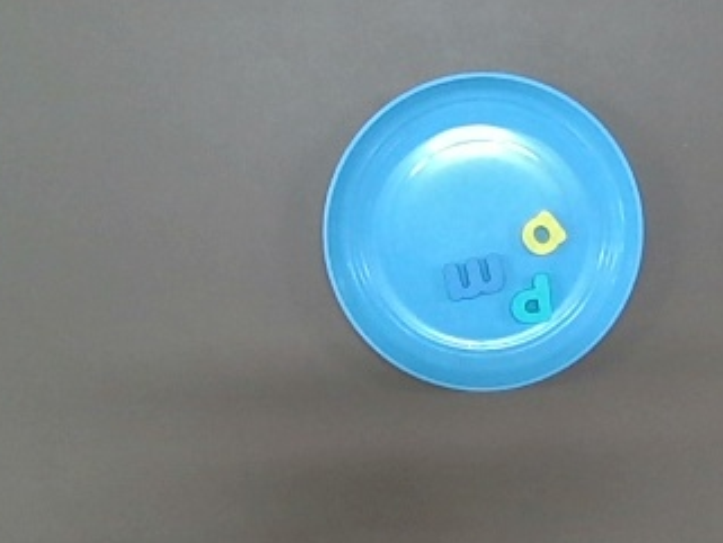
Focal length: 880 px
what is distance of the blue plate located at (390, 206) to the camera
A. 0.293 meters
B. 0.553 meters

B.

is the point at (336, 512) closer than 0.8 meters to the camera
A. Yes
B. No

A.

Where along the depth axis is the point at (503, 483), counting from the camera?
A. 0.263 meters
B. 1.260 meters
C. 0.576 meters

C.

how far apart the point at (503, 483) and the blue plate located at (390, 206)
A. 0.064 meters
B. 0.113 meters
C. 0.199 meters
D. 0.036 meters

C.

